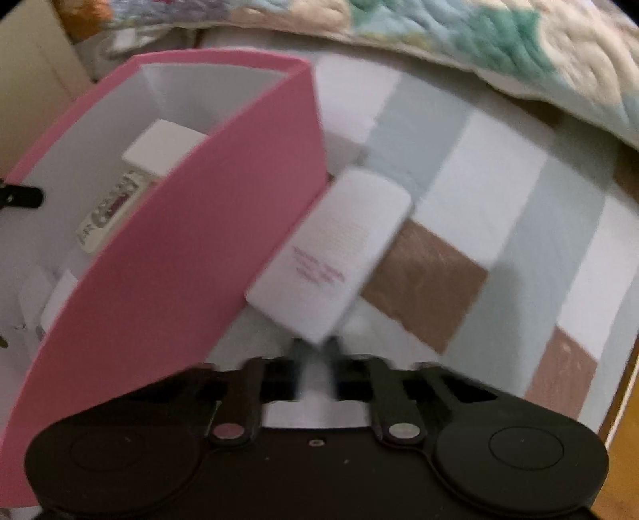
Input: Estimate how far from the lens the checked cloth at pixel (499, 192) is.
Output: 7.2 in
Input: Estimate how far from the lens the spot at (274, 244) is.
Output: 6.9 in
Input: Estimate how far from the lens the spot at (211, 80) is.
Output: 6.4 in
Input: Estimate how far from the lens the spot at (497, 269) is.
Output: 6.9 in
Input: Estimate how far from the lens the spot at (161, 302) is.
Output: 4.5 in
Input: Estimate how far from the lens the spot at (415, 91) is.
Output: 7.6 in
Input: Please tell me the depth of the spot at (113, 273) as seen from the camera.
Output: 3.3 in
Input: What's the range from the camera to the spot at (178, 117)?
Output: 9.1 in
